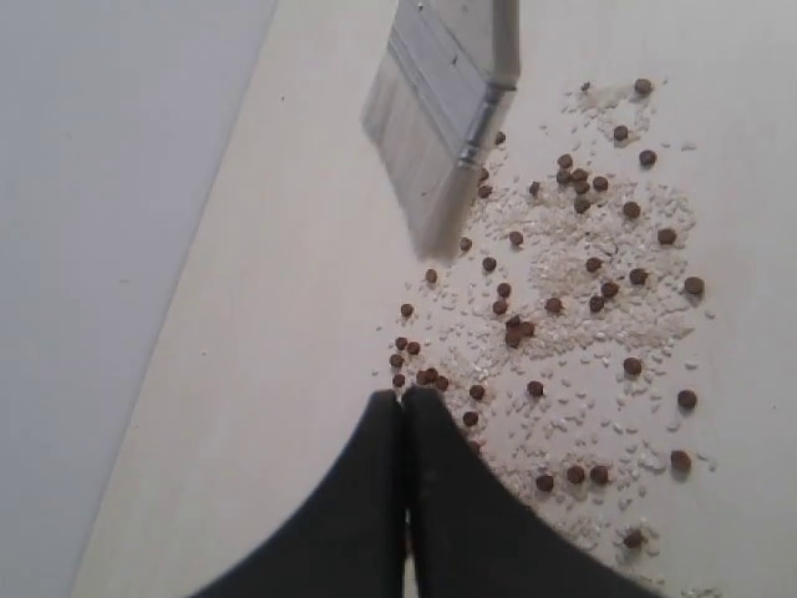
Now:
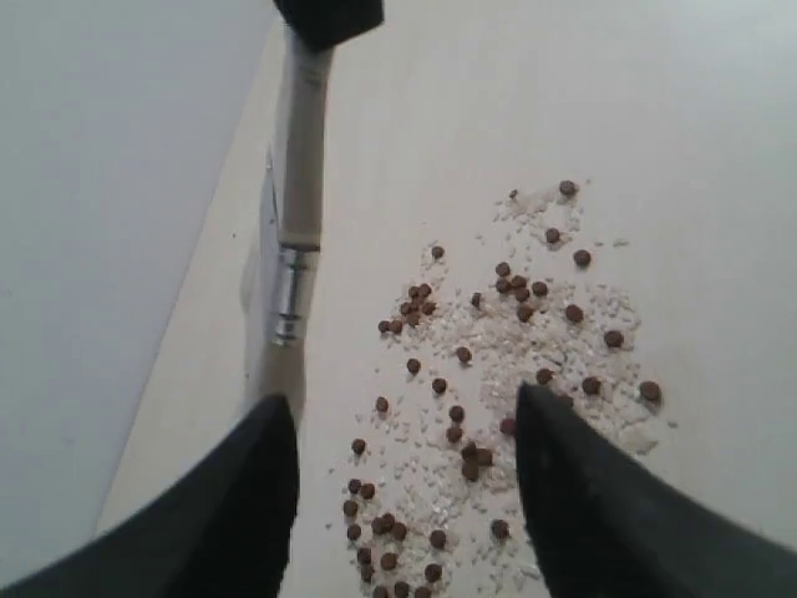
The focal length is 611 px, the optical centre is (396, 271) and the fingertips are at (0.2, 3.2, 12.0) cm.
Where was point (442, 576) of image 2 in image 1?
[478, 421]
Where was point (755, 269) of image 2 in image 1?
out of view
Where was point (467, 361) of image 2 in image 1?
[519, 245]
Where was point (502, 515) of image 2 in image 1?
[539, 377]
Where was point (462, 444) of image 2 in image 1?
[507, 316]
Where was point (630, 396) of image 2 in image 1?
[674, 288]
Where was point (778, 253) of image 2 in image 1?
out of view
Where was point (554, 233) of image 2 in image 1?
[623, 131]
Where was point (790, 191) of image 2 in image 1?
out of view
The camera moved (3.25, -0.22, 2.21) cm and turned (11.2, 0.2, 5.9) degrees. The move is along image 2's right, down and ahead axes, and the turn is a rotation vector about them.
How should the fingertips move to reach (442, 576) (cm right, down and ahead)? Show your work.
Match in image 1: (478, 421)
Lens distortion: small
With the camera's turn undone = (478, 421) rotated by (-11.2, -0.2, -5.9) degrees = (504, 545)
Disparity in x = 504 - 442 = 62 px
Pixels from centre = 504 - 396 = 108 px
Depth = (focal length * move right - pixels from centre * move ahead) / disparity = (611 * 3.25 - 108 * 2.21) / 62 = (1985.75 - 238.68) / 62 = 1747.07 / 62 = 28.2 cm
Right of the camera: about 2.1 cm
Down from the camera: about 13.9 cm
From the fingertips = (right, down, depth) - fingertips = (2.1, 13.9, 28.2) - (0.2, 3.2, 12.0) = (1.9, 10.7, 16.2) cm
If I closed now, would that point be between the fingertips? no
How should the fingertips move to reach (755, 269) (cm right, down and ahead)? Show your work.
Match in image 1: out of view, so can't triangulate
Depth by eye: about 24.4 cm
Right of the camera: about 14.1 cm
Down from the camera: about -0.1 cm
From the fingertips = (right, down, depth) - fingertips = (14.1, -0.1, 24.4) - (0.2, 3.2, 12.0) = (13.9, -3.3, 12.4) cm
If I closed now, would that point be between the fingertips? no
